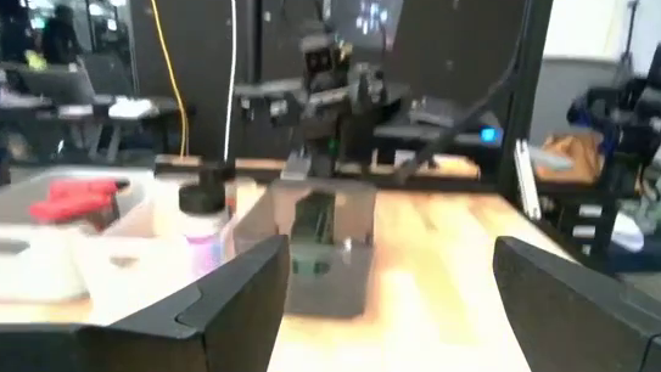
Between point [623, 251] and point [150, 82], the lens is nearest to point [623, 251].
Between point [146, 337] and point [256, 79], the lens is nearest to point [146, 337].
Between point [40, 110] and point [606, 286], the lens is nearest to point [606, 286].
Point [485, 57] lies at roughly 251 cm from the camera.
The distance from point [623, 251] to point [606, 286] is 152 cm.
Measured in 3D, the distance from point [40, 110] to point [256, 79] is 125 cm.
